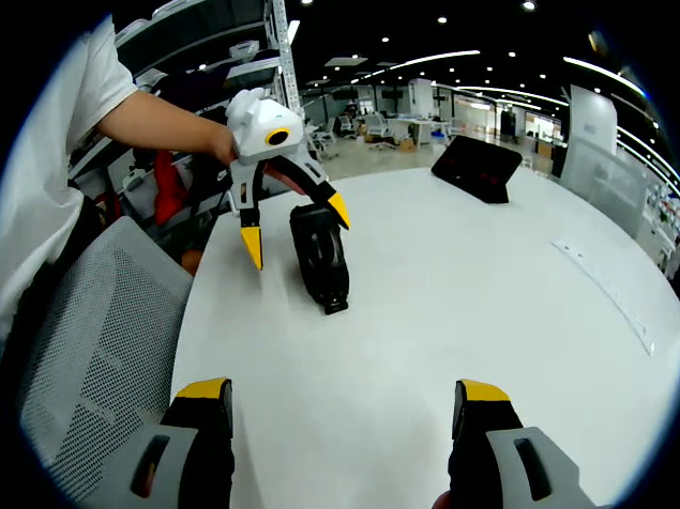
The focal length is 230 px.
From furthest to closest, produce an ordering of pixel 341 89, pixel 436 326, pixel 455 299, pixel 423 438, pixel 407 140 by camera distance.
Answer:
pixel 341 89
pixel 407 140
pixel 455 299
pixel 436 326
pixel 423 438

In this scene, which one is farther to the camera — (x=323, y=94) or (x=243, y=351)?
(x=323, y=94)

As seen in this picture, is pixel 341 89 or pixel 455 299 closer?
pixel 455 299

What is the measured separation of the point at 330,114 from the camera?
4878 mm

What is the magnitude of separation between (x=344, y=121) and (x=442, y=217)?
550.4 cm

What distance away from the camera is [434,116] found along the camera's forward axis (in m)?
4.321

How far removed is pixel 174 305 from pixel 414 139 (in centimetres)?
457.4

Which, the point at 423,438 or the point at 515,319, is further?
the point at 515,319

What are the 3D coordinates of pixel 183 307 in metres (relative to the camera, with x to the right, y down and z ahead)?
(-0.234, 0.075, 0.273)

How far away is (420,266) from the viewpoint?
258mm

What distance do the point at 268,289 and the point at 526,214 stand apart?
485 millimetres

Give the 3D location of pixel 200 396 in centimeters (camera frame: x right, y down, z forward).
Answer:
(-6.5, 6.4, 7.5)

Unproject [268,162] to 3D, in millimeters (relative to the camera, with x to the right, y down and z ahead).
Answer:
(-94, -122, 269)

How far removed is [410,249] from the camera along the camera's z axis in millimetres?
287

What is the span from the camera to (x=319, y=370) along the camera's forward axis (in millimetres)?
170

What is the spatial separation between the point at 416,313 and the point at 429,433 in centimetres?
11.5

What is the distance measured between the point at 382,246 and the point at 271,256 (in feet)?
0.516

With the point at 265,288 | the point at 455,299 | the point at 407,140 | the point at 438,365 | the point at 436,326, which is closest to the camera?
the point at 438,365

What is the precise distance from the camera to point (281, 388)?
0.520 ft

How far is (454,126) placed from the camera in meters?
4.187

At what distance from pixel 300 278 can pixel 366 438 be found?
0.627 ft

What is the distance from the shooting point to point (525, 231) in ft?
0.961

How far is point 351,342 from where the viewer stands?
0.622ft
